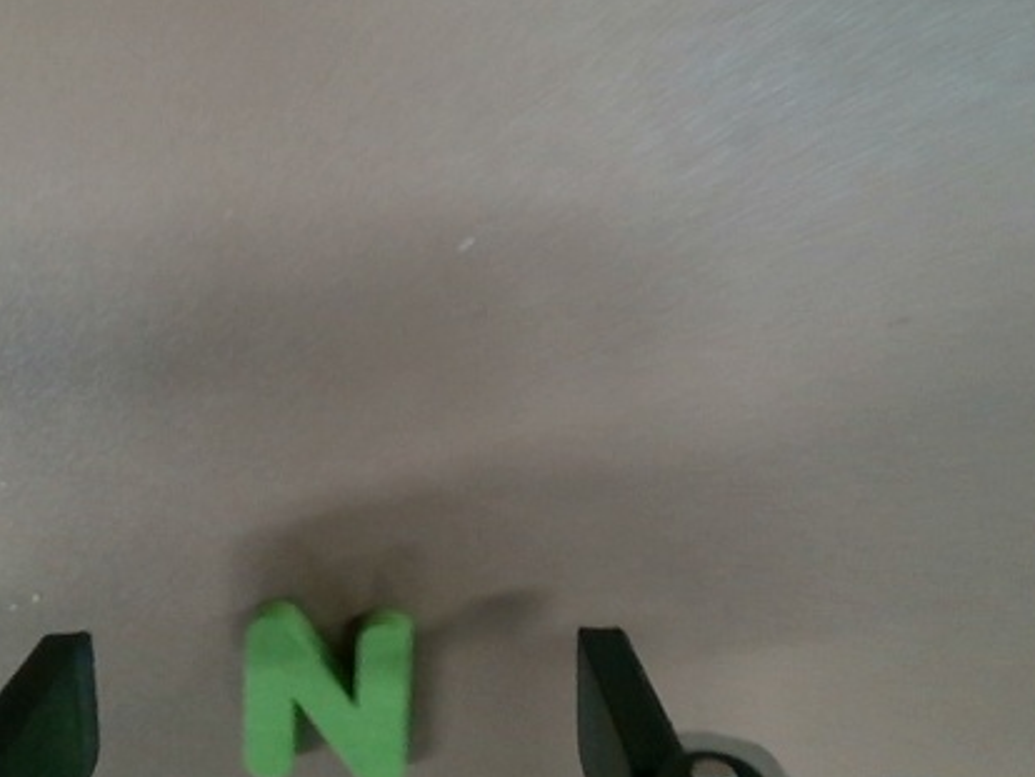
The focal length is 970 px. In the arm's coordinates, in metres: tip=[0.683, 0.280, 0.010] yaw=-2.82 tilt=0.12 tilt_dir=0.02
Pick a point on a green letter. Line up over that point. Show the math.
Green letter: at (296, 680)
Going straight down, the gripper lands at: (347, 627)
Gap right in the picture ~ -0.008 m
Gap up in the picture ~ -0.007 m
Picture right, in the arm's axes = (cos(yaw), sin(yaw)) = (cos(-2.82), sin(-2.82)) = (-0.949, -0.316)
Picture up, in the arm's axes = (-sin(yaw), cos(yaw)) = (0.316, -0.949)
Move = gap right * picture right + gap up * picture up = -0.008 * (-0.949, -0.316) + (-0.007) * (0.316, -0.949) = (0.005, 0.009) m
Goal = tip + move = (0.683, 0.280) + (0.005, 0.009) = (0.688, 0.289) m
Length of the move = sqrt(0.005**2 + 0.009**2) = 0.010 m
Lined up already (within 0.02 m)? 0.010 < 0.02, so yes
